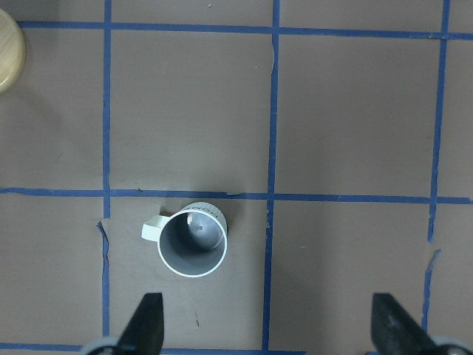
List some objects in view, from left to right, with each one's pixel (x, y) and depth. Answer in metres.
1. round wooden object: [12, 39], 0.463 m
2. white mug: [191, 242], 0.501 m

